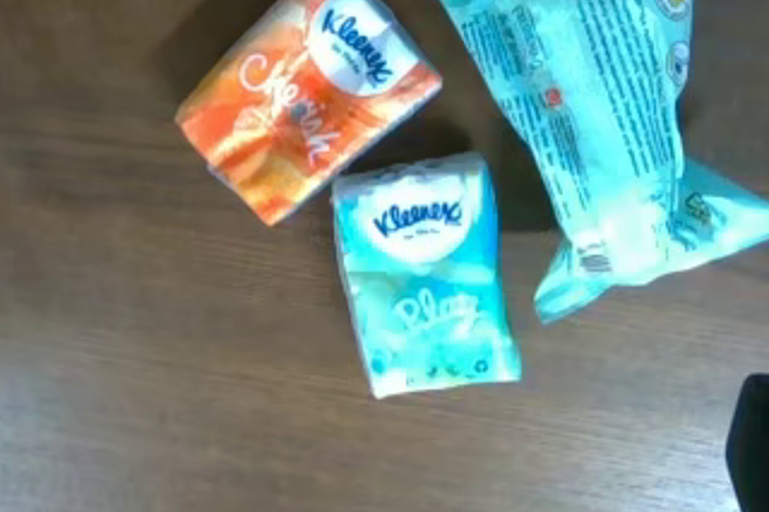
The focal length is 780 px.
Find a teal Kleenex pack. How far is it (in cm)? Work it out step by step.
Position in the image: (414, 210)
Endpoints: (407, 167), (441, 388)
Span in pixels = sqrt((441 - 407)^2 + (388 - 167)^2) = 224 px
Physical span: about 7.6 cm
Depth = focal length * physical span / span in pixels = 780 * 7.6 / 224 = 26.5 cm
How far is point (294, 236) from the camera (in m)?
0.287
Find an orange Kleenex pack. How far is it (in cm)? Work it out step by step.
Position in the image: (325, 75)
Endpoints: (211, 164), (392, 17)
Span in pixels = sqrt((392 - 211)^2 + (164 - 17)^2) = 233 px
Physical span: about 7.6 cm
Depth = focal length * physical span / span in pixels = 780 * 7.6 / 233 = 25.4 cm
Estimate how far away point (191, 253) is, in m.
0.292
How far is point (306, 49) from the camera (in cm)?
25.1
